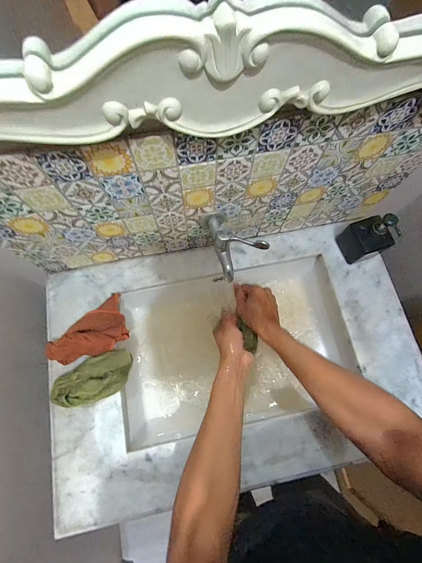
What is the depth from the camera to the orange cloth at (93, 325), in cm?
48.9
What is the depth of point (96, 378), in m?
0.45
